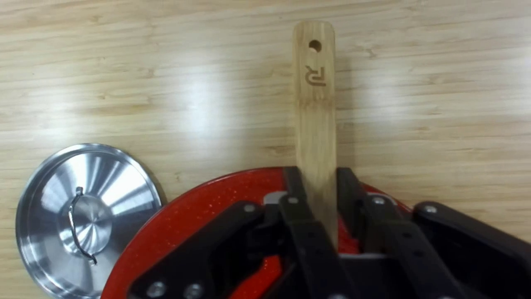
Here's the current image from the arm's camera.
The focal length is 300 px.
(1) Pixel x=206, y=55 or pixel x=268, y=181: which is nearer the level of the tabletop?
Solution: pixel x=206, y=55
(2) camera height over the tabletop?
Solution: 8.5 inches
